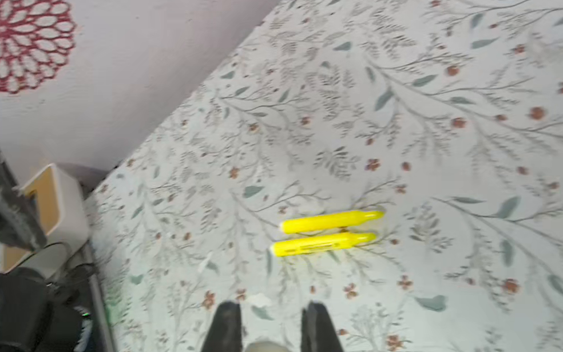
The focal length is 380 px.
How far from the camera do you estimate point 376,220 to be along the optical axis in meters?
0.436

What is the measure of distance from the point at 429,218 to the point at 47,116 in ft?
2.165

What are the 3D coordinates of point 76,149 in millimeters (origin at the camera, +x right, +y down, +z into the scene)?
(-405, -53, 746)

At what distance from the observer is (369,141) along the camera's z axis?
48.5 cm

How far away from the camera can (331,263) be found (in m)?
0.439

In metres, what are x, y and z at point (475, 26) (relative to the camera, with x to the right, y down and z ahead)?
(0.254, -0.184, 0.487)

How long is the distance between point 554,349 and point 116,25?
2.372 feet

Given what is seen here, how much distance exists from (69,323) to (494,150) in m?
0.530

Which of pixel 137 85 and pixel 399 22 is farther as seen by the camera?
pixel 137 85

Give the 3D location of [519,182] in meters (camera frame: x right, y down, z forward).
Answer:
(0.230, 0.003, 0.384)

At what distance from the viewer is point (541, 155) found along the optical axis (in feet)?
1.262

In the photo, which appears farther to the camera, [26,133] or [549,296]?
[26,133]

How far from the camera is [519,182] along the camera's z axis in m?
0.384

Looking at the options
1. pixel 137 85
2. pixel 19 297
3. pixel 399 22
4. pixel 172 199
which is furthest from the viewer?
pixel 137 85

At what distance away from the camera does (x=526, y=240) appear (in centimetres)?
36.1

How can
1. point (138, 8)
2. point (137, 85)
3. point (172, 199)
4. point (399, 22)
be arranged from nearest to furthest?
point (399, 22)
point (172, 199)
point (138, 8)
point (137, 85)

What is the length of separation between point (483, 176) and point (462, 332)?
0.141m

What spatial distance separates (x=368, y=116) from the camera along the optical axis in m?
0.505

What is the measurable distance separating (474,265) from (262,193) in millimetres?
263

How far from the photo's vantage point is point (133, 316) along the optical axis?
54.0 cm

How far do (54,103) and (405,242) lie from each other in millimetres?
634

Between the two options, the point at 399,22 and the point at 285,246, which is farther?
the point at 399,22

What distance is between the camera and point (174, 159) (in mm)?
656
